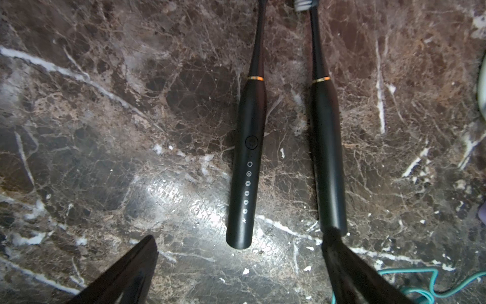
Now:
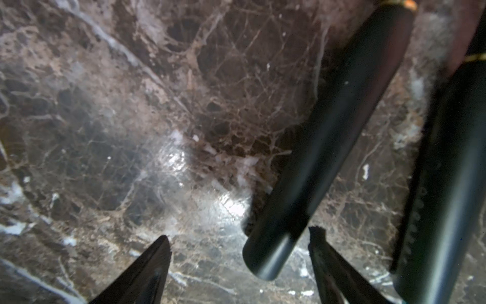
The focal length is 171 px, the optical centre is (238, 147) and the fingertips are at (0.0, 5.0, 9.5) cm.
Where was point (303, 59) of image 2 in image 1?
[229, 91]
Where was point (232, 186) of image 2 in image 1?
[199, 176]
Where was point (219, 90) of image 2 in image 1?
[182, 115]
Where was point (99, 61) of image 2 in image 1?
[103, 108]
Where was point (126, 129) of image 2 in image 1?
[123, 148]
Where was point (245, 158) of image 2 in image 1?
[205, 156]
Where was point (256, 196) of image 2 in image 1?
[216, 180]
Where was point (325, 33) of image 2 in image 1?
[238, 76]
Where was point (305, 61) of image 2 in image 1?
[230, 92]
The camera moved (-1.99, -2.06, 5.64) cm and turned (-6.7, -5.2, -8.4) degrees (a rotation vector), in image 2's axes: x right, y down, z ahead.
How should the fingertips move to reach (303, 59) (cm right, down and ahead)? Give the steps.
In image 1: (229, 91)
Lens distortion: small
Corrected for the turn = (229, 91) rotated by (6.7, 5.2, 8.4) degrees = (255, 68)
Shift in x = 255 - 303 = -48 px
Pixels from centre = 255 - 238 = 17 px
Depth = (focal length * move right - pixels from centre * move ahead) / shift = (171 * (-1.99) - 17 * 5.64) / (-48) = (-340.29 - 95.88) / (-48) = -436.17 / (-48) = 9.1 cm
Right of the camera: about 3.4 cm
Down from the camera: about -4.4 cm
Offset = (right, down, depth) - fingertips = (3.4, -4.4, 9.1) - (0.0, 5.0, 9.5) = (3.4, -9.4, -0.4) cm
Between the fingers? no
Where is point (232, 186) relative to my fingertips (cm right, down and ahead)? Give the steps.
In image 1: (199, 176)
Lens distortion: small
Corrected for the turn = (199, 176) rotated by (6.7, 5.2, 8.4) degrees = (213, 151)
Shift in y = 151 - 186 = -35 px
Pixels from centre = 151 - 147 = 4 px
Depth = (focal length * move down - pixels from centre * move ahead) / shift = (171 * (-2.06) - 4 * 5.64) / (-35) = (-352.26 - 22.56) / (-35) = -374.82 / (-35) = 10.7 cm
Right of the camera = (x - centre x) * depth / focal length = (232 - 238) * 10.7 / 171 = -0.4 cm
Down from the camera = (y - centre y) * depth / focal length = (186 - 147) * 10.7 / 171 = 2.4 cm
Offset = (right, down, depth) - fingertips = (-0.4, 2.4, 10.7) - (0.0, 5.0, 9.5) = (-0.4, -2.6, 1.2) cm
Between the fingers? no
